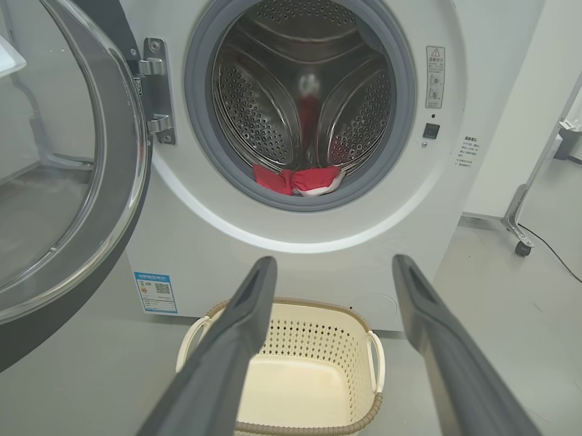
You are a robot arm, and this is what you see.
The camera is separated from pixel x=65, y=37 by 255mm.
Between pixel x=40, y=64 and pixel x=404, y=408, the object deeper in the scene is pixel x=404, y=408.
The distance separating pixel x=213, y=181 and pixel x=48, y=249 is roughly 223mm.
